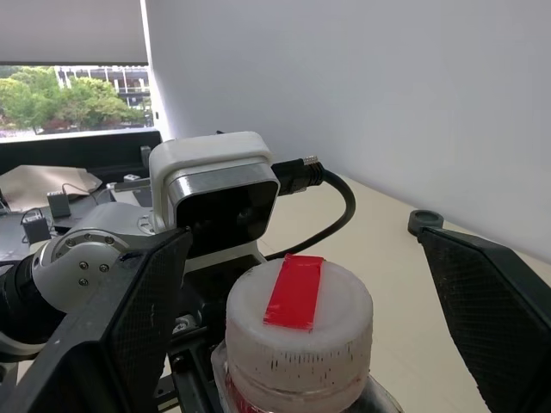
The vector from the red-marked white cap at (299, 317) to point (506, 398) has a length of 4 centimeters.
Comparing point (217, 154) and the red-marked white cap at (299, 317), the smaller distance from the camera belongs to the red-marked white cap at (299, 317).
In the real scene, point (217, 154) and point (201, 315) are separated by 6 centimeters, point to point.
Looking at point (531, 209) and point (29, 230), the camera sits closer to point (531, 209).
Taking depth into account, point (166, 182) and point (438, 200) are 68 centimeters apart.
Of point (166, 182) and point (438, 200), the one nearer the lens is point (166, 182).
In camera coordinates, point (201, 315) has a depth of 14 centimeters.
